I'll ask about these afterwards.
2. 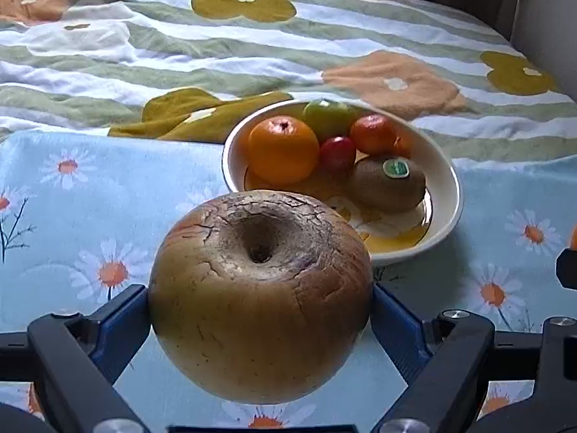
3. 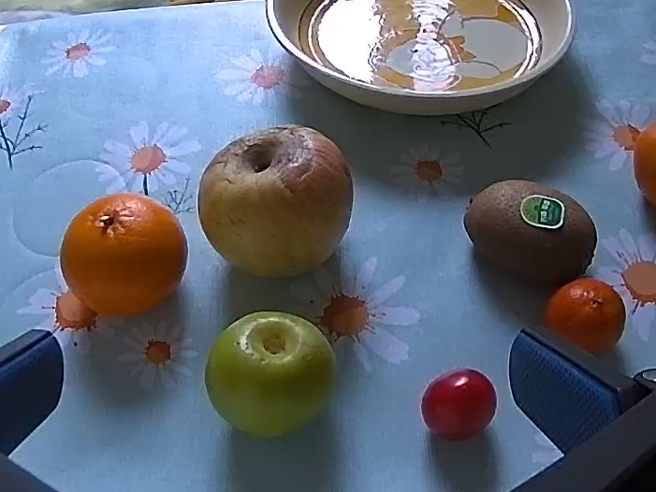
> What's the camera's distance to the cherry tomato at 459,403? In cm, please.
26.2
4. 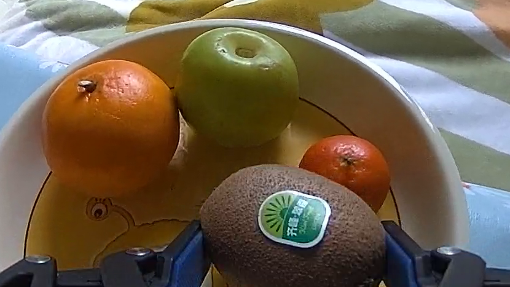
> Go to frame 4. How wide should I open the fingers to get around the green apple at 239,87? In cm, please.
5.2
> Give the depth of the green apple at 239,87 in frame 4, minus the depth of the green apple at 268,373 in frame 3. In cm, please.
-8.0
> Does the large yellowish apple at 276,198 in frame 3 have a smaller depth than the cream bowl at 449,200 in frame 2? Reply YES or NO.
YES.
